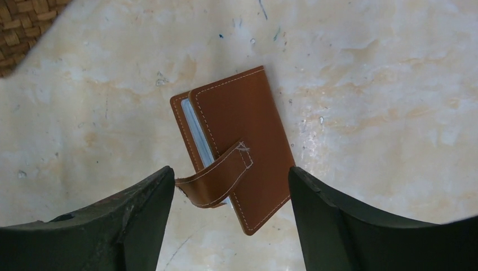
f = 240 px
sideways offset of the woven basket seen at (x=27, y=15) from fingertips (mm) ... 151 to the left
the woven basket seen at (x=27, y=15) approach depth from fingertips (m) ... 0.102
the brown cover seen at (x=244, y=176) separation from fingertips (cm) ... 1.4
